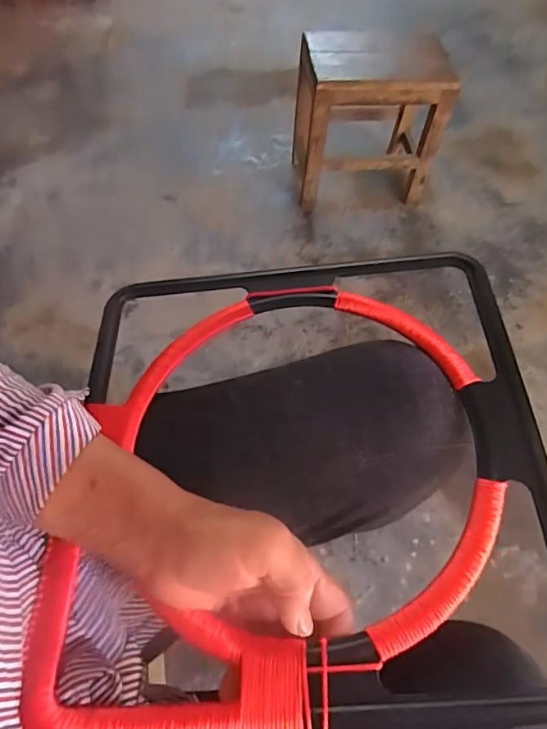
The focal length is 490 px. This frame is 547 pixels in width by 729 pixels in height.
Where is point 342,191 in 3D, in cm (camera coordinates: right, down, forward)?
(15.5, -39.1, 108.8)

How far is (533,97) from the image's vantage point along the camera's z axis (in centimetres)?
135.8

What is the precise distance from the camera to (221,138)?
4.140ft

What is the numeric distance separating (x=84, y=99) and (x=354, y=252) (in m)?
0.878

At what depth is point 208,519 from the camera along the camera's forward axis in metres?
0.278

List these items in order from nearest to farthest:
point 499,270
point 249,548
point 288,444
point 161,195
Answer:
point 249,548
point 288,444
point 499,270
point 161,195

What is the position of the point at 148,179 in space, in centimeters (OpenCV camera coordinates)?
(-28.7, -42.6, 112.3)

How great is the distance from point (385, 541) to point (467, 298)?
20.23 inches

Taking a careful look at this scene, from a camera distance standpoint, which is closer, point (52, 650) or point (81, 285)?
point (52, 650)

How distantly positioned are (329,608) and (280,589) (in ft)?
0.160

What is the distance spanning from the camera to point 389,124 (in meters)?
1.097

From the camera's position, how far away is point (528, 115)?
136.9cm

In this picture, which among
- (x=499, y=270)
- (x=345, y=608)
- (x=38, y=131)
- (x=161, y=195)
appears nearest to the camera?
(x=345, y=608)

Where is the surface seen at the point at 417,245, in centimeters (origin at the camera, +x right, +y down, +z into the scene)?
(30.8, -25.5, 103.2)

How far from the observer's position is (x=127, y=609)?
361 mm

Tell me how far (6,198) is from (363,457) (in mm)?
1061

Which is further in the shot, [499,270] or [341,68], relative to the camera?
[499,270]

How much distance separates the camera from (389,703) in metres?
0.272

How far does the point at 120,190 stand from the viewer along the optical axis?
1131mm

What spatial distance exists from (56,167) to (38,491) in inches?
42.45

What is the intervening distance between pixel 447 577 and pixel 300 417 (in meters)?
0.133

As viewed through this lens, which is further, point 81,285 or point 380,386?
point 81,285

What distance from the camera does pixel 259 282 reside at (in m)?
0.433
